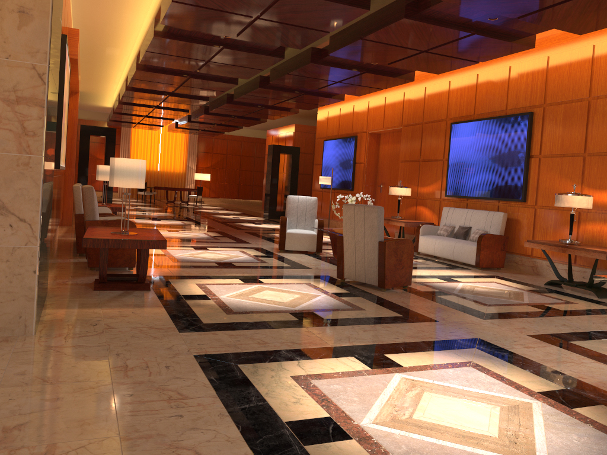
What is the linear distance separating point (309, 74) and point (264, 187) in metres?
12.9

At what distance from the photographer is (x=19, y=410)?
7.88 ft

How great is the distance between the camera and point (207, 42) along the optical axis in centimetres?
843

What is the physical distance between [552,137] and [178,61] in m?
6.55

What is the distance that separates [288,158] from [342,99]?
18.8 feet

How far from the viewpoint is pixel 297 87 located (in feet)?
39.0

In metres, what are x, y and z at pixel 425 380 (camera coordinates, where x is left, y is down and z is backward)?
(-0.73, 1.05, -3.17)

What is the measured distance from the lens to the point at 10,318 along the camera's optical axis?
3442mm

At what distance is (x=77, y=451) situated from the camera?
2.08m

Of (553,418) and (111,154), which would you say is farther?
(111,154)

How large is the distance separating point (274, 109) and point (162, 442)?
13.3 metres

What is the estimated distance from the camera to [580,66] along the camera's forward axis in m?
7.68

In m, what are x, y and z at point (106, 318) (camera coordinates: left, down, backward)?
(1.51, 0.86, -4.04)

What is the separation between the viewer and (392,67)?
9.44m

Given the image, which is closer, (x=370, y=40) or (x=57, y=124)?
(x=57, y=124)

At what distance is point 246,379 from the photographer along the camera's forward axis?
297cm

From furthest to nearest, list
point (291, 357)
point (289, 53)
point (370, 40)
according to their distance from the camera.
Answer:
point (289, 53) > point (370, 40) > point (291, 357)

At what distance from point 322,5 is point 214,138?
2273 cm

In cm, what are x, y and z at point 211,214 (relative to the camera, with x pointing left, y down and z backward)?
(317, 26, -1807)

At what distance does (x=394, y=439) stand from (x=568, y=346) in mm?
2459

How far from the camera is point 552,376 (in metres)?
3.40

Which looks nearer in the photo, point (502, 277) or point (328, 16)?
point (328, 16)

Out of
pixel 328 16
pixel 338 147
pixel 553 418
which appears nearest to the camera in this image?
pixel 553 418
